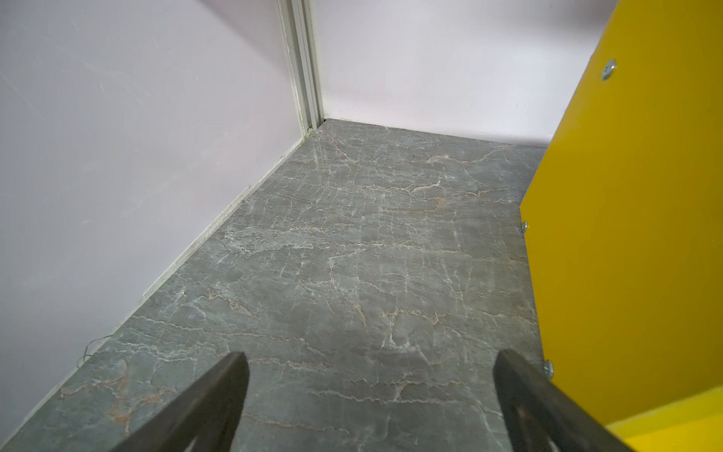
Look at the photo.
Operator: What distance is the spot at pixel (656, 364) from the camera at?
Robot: 9.9 centimetres
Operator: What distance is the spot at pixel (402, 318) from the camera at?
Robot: 20.1 centimetres
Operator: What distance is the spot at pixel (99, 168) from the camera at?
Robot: 21.1 centimetres
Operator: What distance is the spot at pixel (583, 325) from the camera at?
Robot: 14.5 centimetres
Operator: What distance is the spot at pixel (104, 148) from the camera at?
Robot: 21.3 centimetres
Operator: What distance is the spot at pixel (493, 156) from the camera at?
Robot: 35.7 centimetres
